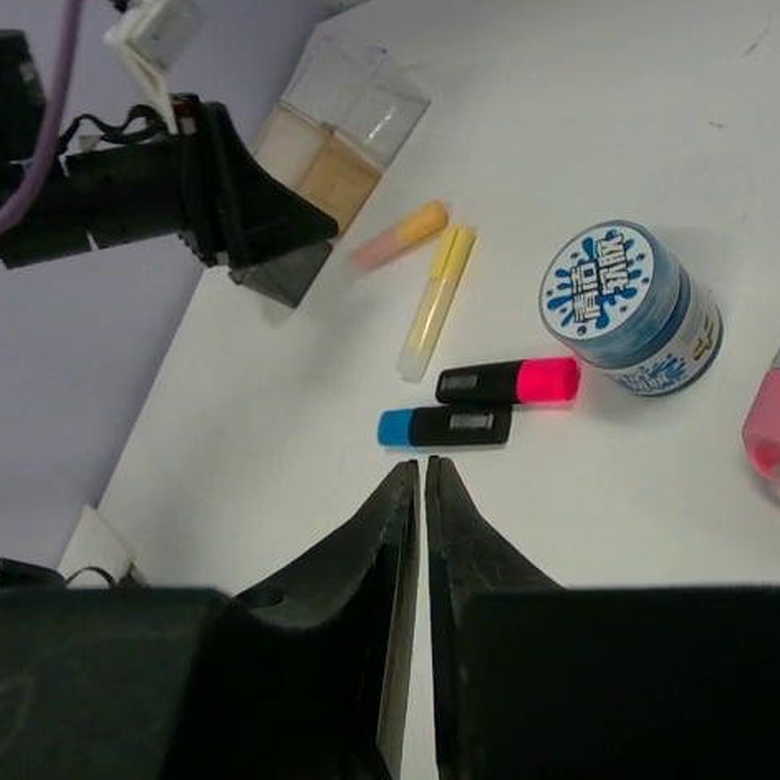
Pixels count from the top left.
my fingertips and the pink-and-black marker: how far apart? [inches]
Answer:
9.0 in
